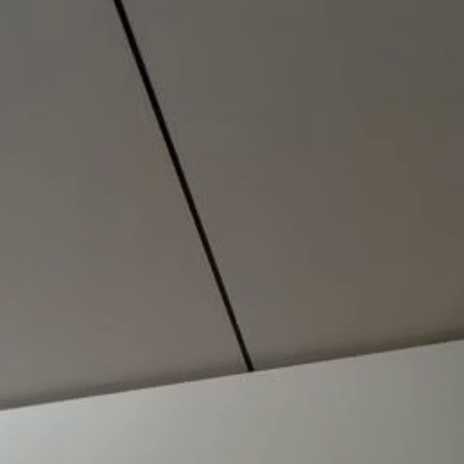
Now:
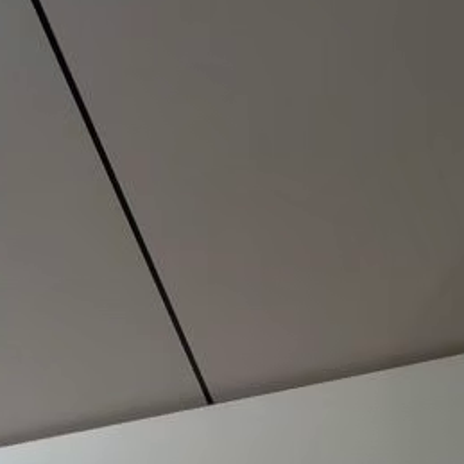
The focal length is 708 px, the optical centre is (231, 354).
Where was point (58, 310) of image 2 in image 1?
[100, 268]
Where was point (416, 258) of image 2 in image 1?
out of view
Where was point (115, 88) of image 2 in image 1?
[171, 34]
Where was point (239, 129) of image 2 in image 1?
[299, 83]
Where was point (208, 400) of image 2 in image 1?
[249, 366]
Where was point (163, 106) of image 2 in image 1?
[221, 55]
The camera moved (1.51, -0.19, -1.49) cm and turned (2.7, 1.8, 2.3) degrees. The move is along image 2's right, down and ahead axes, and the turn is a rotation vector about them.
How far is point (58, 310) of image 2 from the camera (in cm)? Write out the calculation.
Same point in image 1: (100, 268)
Lens distortion: small
With the camera's turn undone = (100, 268) rotated by (-2.7, -1.8, -2.3) degrees = (75, 307)
Parallax in x = 75 - 58 = 17 px
Pixels from centre = 75 - 231 = -156 px
Depth = (focal length · move right - pixels from centre · move ahead) / parallax = (708 · 1.51 - (-156) · (-1.49)) / 17 = (1069.08 - 232.44) / 17 = 836.64 / 17 = 49.2 cm
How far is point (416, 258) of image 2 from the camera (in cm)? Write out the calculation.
Same point in image 1: out of view, so can't triangulate
Estimated depth ≈ 44.8 cm
